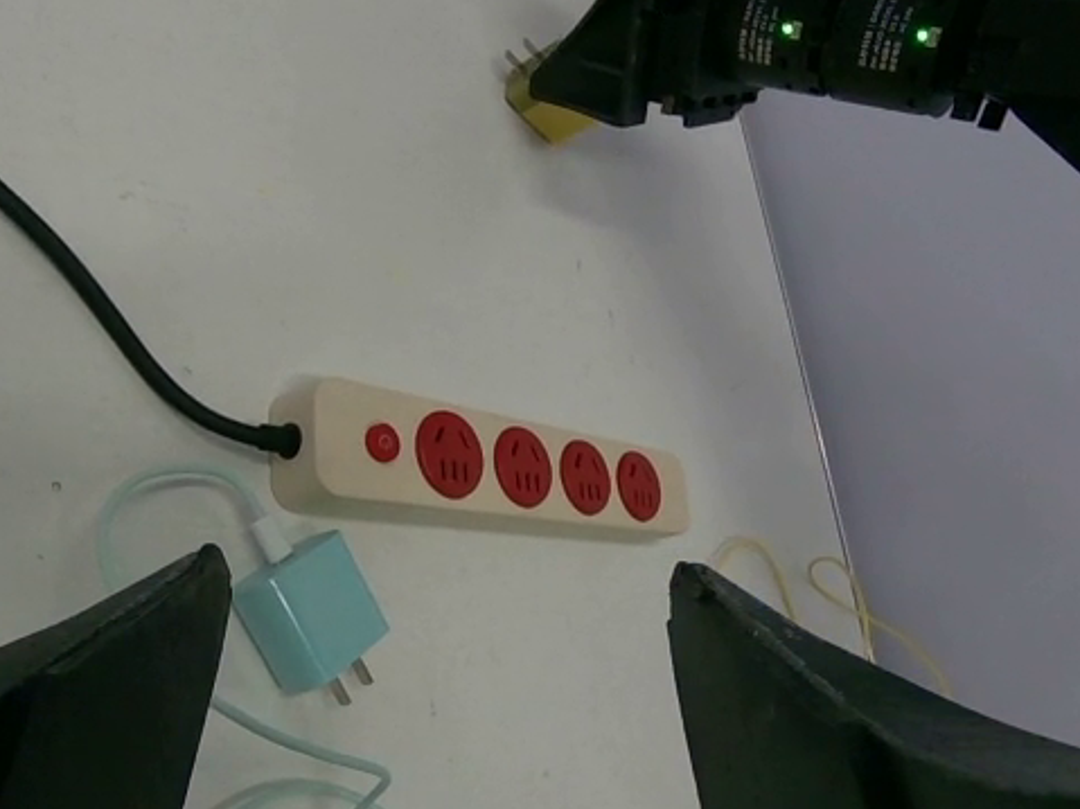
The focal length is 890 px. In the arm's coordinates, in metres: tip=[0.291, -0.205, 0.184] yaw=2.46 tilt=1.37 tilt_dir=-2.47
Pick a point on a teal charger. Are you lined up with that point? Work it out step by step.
Teal charger: pixel (312, 614)
Where the gripper would land if lowered vertically: (47, 680)
Offset right in the picture: about 0.073 m
Offset up in the picture: about 0.029 m
Picture right, in the arm's axes = (cos(yaw), sin(yaw)) = (cos(2.46), sin(2.46)) = (-0.777, 0.630)
Picture up, in the arm's axes = (-sin(yaw), cos(yaw)) = (-0.630, -0.777)
Move = offset right * picture right + offset up * picture up = 0.073 * (-0.777, 0.630) + 0.029 * (-0.630, -0.777) = (-0.075, 0.023) m
New position = tip + move = (0.291, -0.205) + (-0.075, 0.023) = (0.216, -0.182) m
Length of the move = sqrt((-0.075)^2 + 0.023^2) = 0.078 m
Lined up (within 0.02 m)? 0.078 >= 0.02, so no
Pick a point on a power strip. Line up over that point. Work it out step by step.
Power strip: pixel (485, 463)
Where the gripper would land if lowered vertically: (47, 680)
Offset right in the picture: about 0.149 m
Offset up in the picture: about 0.107 m
Picture right, in the arm's axes = (cos(yaw), sin(yaw)) = (cos(2.46), sin(2.46)) = (-0.777, 0.630)
Picture up, in the arm's axes = (-sin(yaw), cos(yaw)) = (-0.630, -0.777)
Move = offset right * picture right + offset up * picture up = 0.149 * (-0.777, 0.630) + 0.107 * (-0.630, -0.777) = (-0.183, 0.011) m
New position = tip + move = (0.291, -0.205) + (-0.183, 0.011) = (0.108, -0.194) m
Length of the move = sqrt((-0.183)^2 + 0.011^2) = 0.183 m
Lined up before the move (within 0.02 m)? 0.183 >= 0.02, so no
